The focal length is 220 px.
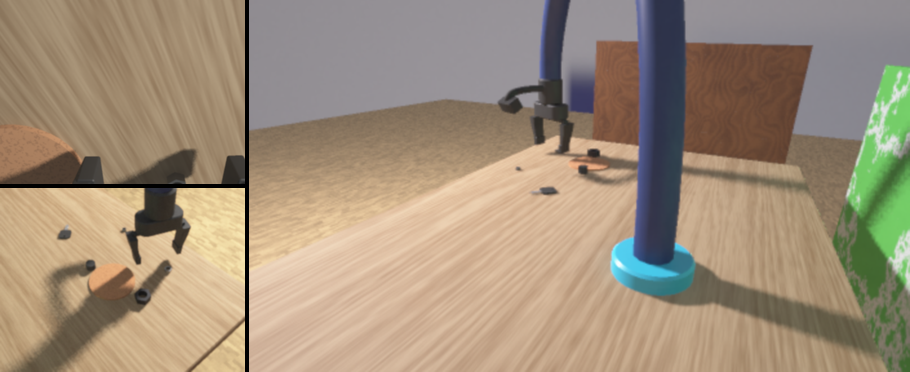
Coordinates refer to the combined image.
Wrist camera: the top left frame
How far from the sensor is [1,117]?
142 mm

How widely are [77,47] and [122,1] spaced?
0.033m

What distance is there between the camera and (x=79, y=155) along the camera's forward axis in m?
0.153

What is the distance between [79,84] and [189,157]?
8.9 cm

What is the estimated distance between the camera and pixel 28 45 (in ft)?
0.387

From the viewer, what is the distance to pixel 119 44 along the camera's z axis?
0.114 metres

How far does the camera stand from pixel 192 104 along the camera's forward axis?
12.8cm

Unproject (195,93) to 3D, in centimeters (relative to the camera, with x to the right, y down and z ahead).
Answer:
(4.2, 0.1, 12.4)

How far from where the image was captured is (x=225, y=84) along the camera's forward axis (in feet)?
0.393

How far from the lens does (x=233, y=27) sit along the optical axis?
0.105m

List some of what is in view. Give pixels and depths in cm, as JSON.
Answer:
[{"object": "coaster", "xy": [21, 167], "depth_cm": 15.7}]

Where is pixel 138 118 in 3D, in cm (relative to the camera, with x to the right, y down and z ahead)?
(1.0, 1.7, 13.5)

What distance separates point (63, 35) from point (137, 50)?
39 millimetres

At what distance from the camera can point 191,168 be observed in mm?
152
